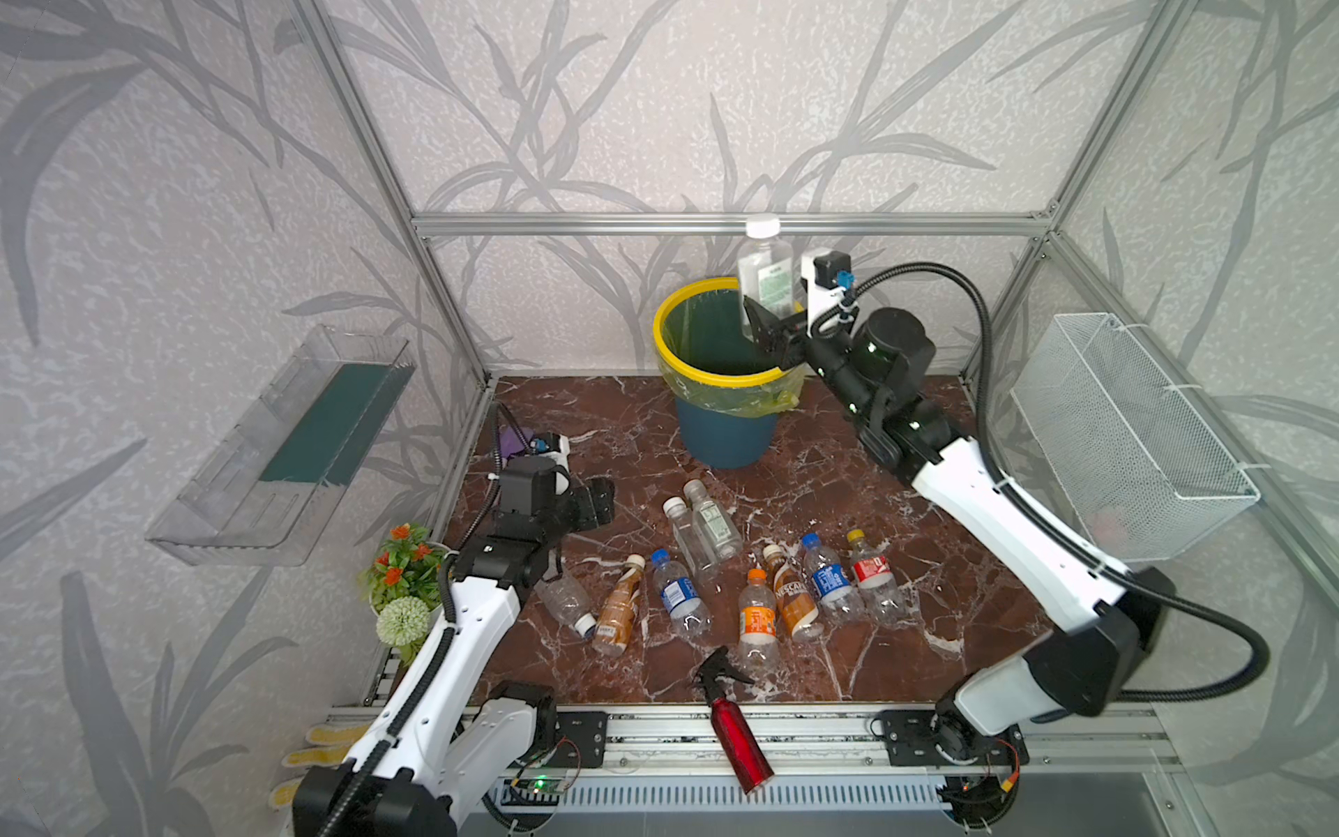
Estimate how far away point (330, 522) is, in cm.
62.0
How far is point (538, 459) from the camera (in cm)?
64.3
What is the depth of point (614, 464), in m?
1.08
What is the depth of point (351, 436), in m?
0.65
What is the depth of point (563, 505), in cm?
69.6
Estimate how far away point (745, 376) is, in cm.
83.2
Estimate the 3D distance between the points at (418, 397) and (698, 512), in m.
0.61
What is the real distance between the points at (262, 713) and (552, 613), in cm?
37.4
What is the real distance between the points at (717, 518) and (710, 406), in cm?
20.4
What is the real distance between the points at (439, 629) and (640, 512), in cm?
53.8
